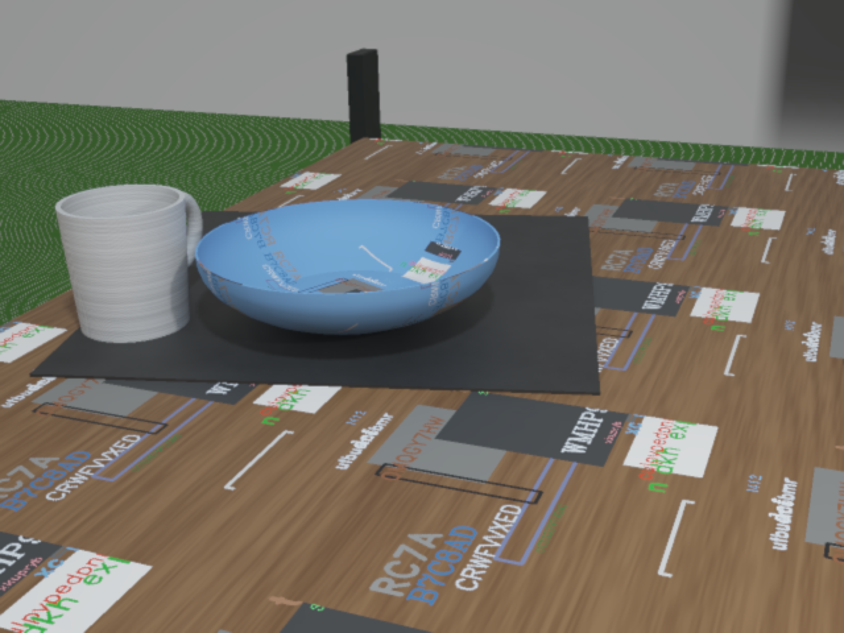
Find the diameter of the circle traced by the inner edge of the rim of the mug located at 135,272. 2.7 inches
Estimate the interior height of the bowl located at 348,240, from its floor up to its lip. 1.5 inches
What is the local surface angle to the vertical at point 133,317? 4 deg
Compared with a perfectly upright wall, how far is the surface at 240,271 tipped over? 53 deg
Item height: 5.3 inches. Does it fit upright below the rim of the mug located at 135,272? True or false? false
